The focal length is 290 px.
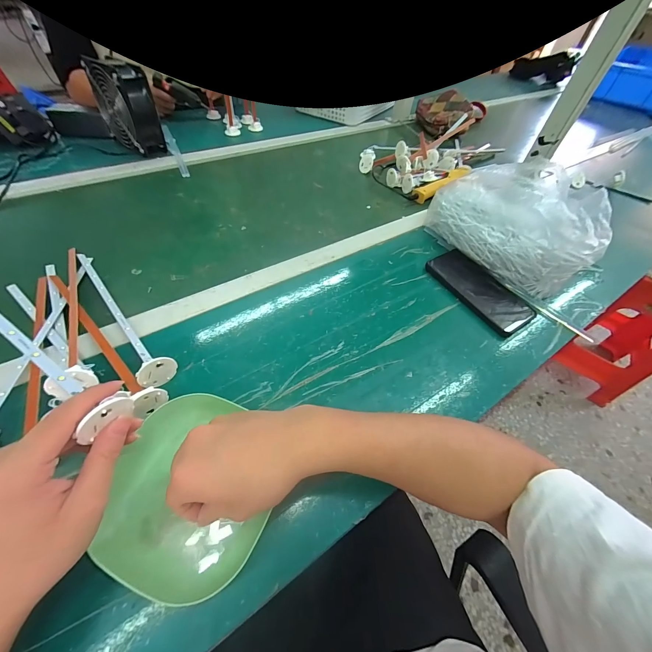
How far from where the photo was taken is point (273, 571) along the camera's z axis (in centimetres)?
23.4

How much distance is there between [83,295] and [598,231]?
2.320 feet

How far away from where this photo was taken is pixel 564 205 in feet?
1.20

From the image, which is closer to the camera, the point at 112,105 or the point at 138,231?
the point at 138,231

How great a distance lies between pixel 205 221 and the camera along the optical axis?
522mm

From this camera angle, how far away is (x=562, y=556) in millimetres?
193

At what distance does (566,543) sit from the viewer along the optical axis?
195 millimetres

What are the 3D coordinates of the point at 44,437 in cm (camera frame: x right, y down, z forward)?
(-17.5, 6.9, 17.7)

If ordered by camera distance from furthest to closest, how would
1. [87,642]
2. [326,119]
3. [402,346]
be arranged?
[326,119]
[402,346]
[87,642]

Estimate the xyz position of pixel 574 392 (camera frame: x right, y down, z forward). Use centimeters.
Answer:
(108.1, 28.7, 124.1)

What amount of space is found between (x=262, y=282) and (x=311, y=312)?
9.2 centimetres

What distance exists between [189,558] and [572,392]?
5.099ft

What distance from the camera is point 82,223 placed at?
0.49 metres

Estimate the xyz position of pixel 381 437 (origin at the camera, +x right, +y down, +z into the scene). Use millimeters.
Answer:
(43, 86, 221)

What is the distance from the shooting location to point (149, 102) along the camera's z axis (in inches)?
23.10

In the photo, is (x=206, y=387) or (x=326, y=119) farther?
(x=326, y=119)

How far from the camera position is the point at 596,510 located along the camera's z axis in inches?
7.97

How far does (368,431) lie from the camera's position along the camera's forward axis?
0.722 feet

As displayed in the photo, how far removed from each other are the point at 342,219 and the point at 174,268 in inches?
12.58

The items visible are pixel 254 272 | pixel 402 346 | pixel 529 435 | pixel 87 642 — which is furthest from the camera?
pixel 529 435

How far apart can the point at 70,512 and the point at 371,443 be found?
0.20 m

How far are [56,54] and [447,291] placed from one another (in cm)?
123.5

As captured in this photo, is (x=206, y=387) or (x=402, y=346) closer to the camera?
(x=206, y=387)
